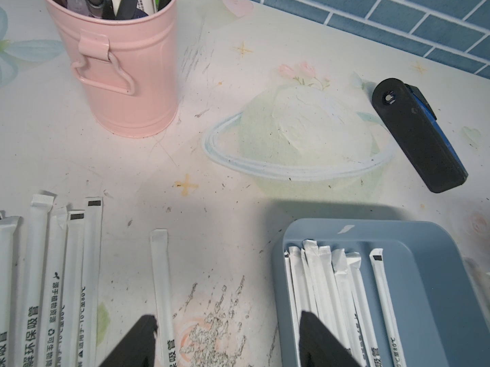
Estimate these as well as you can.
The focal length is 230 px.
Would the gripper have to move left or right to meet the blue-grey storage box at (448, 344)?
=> right
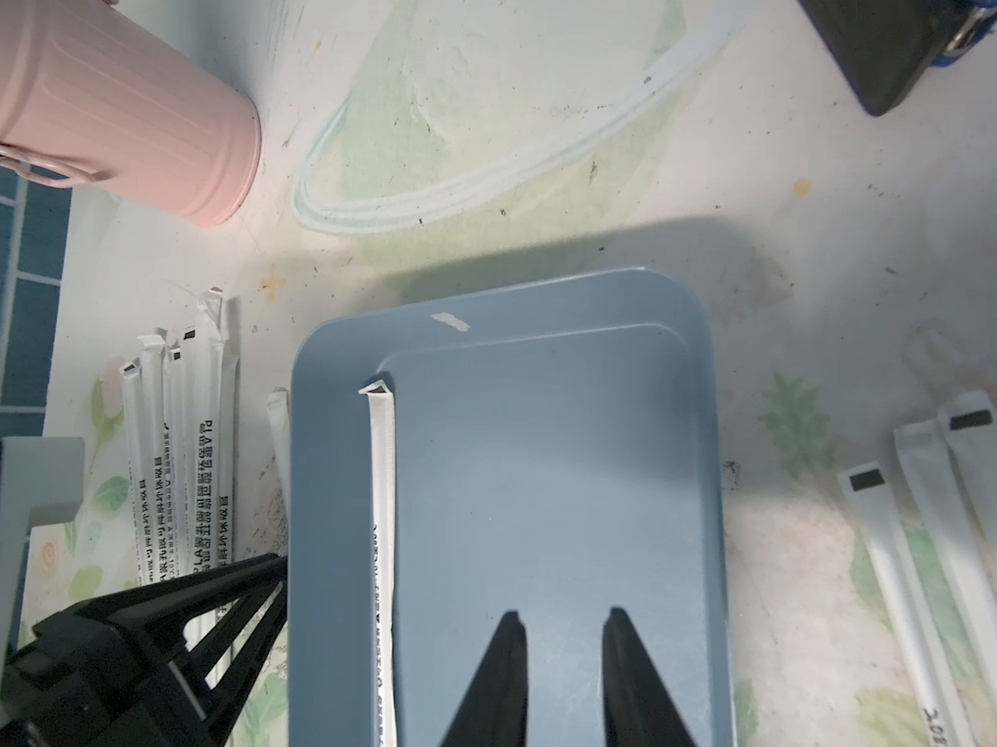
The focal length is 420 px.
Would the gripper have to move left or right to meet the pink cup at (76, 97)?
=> left
